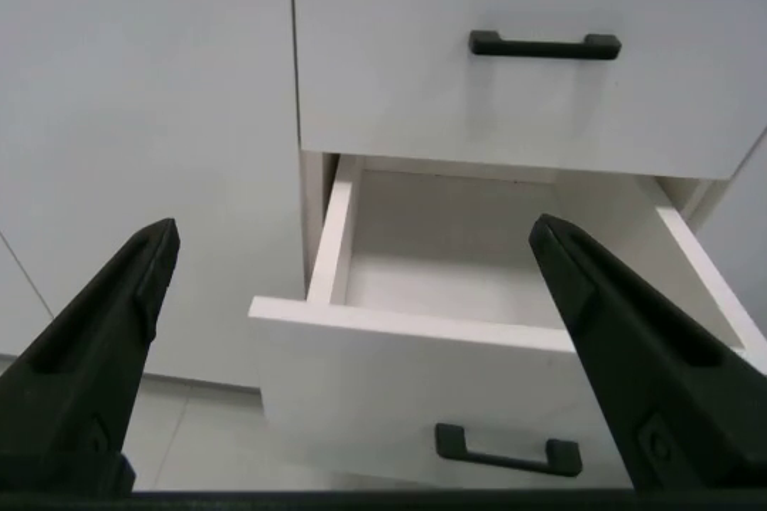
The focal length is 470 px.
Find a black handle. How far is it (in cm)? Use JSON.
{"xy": [600, 47], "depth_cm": 33.0}
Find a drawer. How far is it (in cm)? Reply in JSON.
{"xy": [659, 112], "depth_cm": 37.0}
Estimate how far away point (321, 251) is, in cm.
39.3
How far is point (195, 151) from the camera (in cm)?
45.2
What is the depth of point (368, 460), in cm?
39.8
